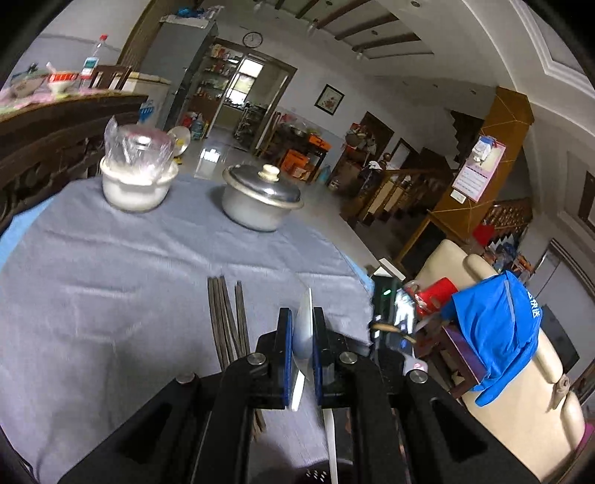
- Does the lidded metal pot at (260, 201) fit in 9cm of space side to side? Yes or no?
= no
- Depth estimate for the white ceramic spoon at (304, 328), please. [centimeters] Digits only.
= 10.8
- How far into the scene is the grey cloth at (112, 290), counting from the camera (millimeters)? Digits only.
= 231
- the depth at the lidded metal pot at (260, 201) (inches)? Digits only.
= 19.1
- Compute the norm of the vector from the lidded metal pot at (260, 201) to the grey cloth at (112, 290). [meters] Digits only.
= 0.348
